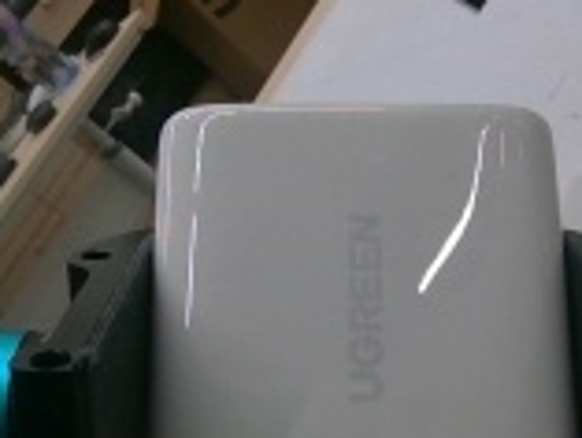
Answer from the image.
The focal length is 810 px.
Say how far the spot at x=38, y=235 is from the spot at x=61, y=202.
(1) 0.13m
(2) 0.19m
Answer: 1
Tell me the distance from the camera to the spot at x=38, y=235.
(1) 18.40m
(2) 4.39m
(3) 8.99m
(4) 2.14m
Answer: 4
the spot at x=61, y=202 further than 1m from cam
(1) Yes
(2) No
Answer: 1
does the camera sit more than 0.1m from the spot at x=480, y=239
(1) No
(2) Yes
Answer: 1
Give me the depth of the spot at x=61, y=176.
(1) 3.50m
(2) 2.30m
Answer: 2
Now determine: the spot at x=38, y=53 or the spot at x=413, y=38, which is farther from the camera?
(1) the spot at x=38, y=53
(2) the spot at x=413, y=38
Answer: 1
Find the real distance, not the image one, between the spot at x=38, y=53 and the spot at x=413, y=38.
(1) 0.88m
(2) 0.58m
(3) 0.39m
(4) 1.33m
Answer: 4
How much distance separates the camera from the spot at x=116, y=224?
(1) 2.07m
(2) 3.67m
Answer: 1
